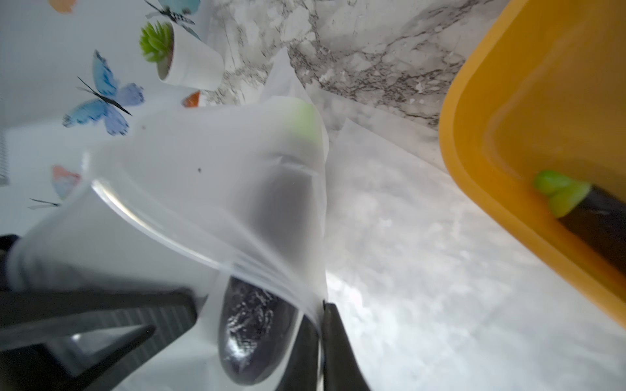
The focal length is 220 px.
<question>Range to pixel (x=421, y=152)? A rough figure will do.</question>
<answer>Its depth is about 20 cm.</answer>
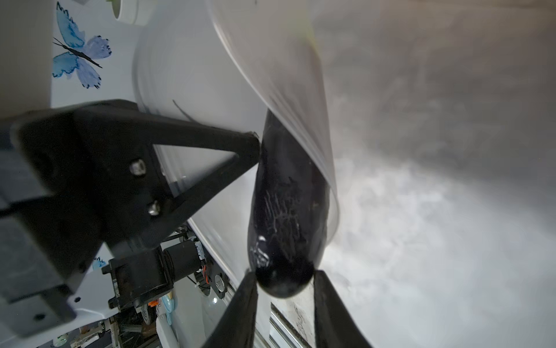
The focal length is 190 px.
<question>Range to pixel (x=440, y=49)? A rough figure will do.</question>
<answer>Its depth is about 13 cm.</answer>
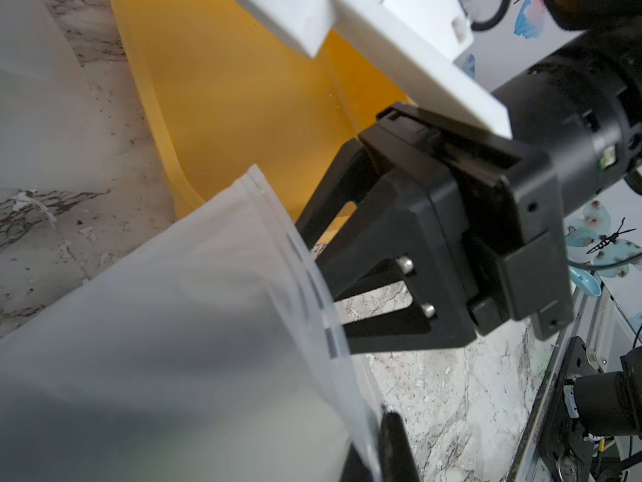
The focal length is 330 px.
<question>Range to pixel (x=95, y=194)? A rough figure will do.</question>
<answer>Its depth is about 25 cm.</answer>
